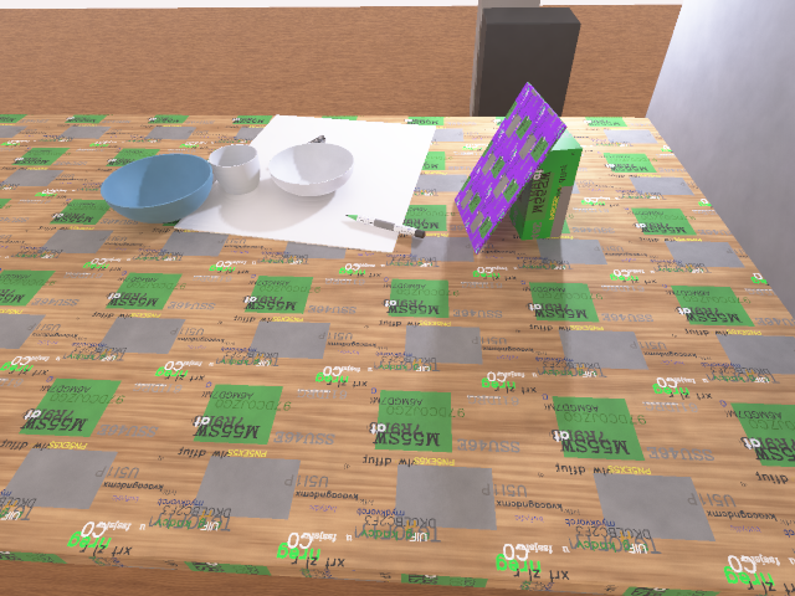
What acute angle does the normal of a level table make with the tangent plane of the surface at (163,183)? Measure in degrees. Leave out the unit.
47
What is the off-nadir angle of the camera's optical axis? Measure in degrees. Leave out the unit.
47
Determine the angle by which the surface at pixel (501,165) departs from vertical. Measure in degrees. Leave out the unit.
27
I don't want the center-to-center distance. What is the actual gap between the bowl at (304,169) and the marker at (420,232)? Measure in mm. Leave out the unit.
54
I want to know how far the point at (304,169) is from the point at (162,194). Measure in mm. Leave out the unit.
251
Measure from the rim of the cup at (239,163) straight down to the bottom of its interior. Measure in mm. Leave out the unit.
57
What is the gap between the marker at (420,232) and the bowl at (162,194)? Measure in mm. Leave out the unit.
223
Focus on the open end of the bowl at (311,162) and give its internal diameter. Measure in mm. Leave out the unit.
145
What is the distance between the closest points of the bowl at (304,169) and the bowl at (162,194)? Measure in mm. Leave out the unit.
90
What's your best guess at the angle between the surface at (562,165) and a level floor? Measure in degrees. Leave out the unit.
90
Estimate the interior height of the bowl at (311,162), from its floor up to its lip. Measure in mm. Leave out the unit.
45
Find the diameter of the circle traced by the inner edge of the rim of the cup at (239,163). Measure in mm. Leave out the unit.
79
